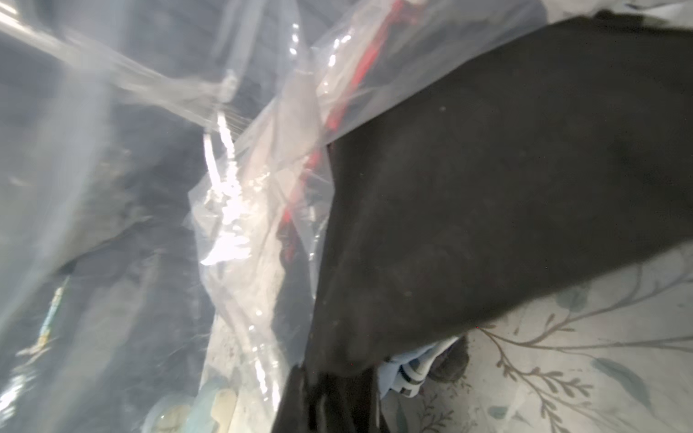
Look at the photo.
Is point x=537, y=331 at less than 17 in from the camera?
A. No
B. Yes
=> B
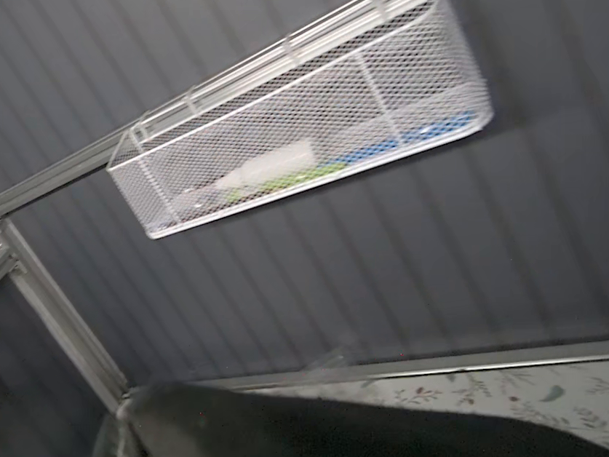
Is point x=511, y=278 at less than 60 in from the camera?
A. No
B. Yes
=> B
